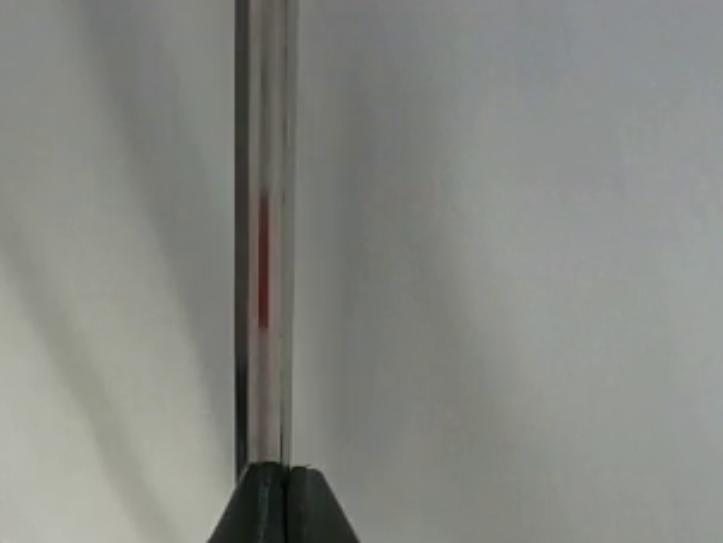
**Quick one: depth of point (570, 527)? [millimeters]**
The camera is 212 mm from point (570, 527).

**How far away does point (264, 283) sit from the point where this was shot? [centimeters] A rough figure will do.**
19 cm, roughly.

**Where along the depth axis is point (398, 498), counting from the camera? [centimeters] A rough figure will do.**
21 cm.

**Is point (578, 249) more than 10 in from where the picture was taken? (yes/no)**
no

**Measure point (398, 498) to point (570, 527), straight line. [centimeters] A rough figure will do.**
roughly 4 cm

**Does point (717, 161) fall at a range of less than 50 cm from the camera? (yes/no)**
yes

